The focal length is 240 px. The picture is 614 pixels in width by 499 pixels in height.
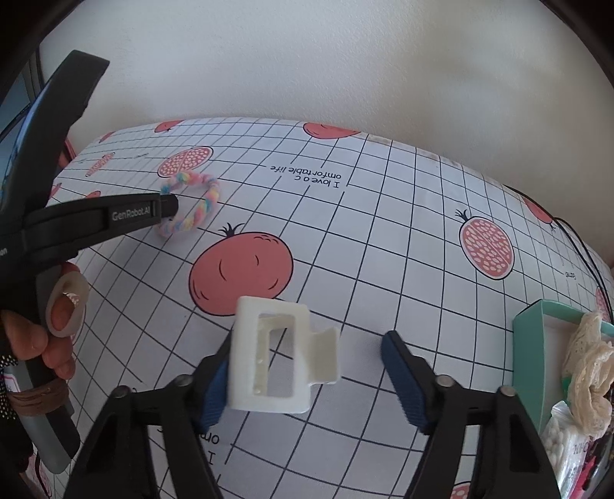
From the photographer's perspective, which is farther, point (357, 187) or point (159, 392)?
point (357, 187)

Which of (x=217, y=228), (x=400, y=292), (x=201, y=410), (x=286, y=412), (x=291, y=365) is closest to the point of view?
(x=201, y=410)

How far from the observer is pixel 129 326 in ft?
0.394

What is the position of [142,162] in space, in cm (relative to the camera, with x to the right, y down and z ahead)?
(-22.3, -14.3, 22.9)

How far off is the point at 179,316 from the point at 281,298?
64 mm

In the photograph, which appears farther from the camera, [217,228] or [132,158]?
[132,158]

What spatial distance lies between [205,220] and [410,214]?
15.7cm

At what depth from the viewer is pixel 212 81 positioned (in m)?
0.280

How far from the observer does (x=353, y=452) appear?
0.291ft

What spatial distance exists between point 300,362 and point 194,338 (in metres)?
0.066

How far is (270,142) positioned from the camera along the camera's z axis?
8.81 inches

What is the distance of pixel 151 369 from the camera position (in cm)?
10.7

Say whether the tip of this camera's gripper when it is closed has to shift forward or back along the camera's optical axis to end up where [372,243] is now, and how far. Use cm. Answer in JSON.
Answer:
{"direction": "forward", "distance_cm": 2.4}

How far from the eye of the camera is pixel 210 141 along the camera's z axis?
238mm

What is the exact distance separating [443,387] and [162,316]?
0.500 ft

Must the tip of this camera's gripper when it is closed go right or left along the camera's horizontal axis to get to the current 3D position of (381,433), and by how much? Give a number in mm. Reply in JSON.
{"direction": "right", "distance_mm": 34}

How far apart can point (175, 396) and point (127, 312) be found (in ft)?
0.340

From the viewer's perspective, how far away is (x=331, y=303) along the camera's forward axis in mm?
131

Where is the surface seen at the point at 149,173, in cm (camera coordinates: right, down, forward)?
(-19.0, -11.4, 21.2)

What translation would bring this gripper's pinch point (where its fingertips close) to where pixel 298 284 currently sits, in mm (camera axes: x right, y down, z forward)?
(-8, -28, 8)

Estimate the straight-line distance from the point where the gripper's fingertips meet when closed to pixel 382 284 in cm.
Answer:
5.1

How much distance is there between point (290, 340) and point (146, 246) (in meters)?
0.137

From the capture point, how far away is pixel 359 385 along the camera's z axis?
0.107 metres

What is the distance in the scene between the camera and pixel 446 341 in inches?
4.61

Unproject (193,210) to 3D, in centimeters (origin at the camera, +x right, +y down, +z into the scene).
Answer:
(-9.7, -4.9, 17.2)

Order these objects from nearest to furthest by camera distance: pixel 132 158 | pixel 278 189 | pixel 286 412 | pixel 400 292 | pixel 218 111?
pixel 286 412 < pixel 400 292 < pixel 278 189 < pixel 132 158 < pixel 218 111
